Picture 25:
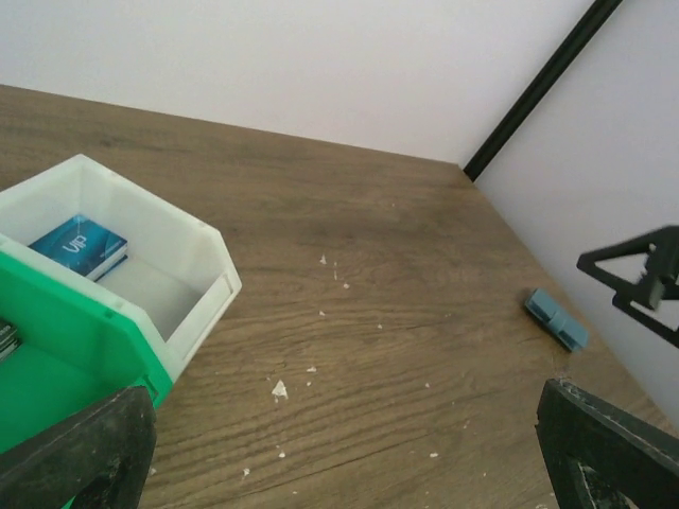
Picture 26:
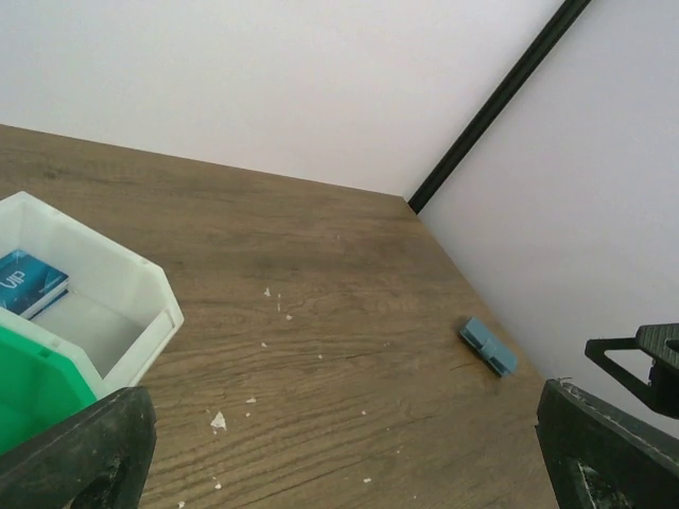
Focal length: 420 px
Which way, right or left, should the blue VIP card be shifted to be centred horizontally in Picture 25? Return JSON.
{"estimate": "right"}
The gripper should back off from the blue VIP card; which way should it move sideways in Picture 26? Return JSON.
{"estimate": "right"}
